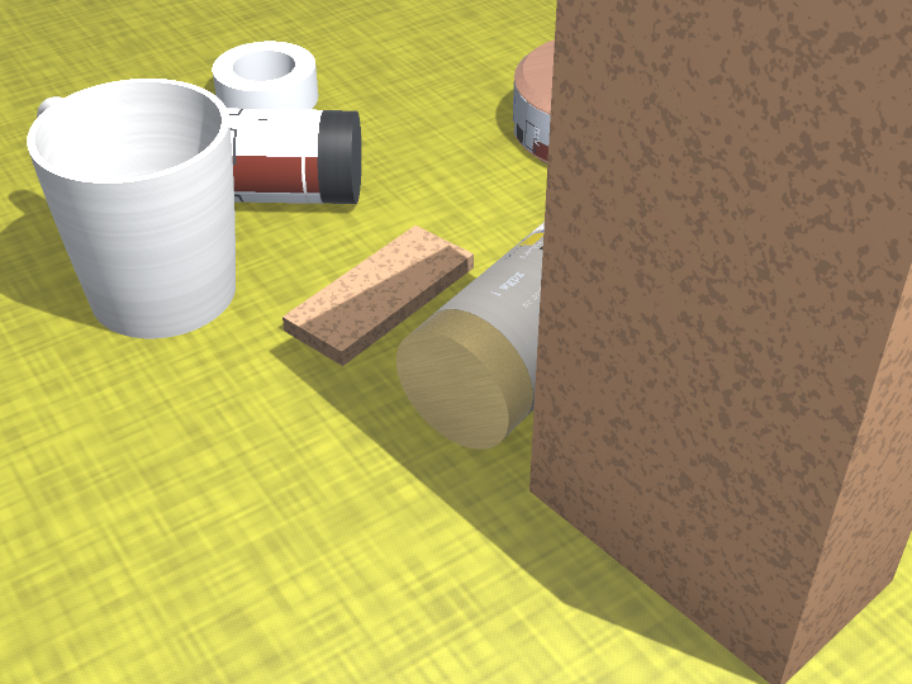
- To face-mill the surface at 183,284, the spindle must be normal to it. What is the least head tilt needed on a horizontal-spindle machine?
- 6°
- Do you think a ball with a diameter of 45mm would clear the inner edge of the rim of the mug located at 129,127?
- yep
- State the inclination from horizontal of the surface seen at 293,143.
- 42°
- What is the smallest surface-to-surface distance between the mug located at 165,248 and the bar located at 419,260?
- 28mm
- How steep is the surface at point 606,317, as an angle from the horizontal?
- 90°
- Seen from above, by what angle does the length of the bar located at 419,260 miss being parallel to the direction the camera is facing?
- 40°
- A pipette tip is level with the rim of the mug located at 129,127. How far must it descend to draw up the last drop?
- 76mm
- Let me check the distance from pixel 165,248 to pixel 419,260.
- 111mm
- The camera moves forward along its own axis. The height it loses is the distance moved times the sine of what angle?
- 41°
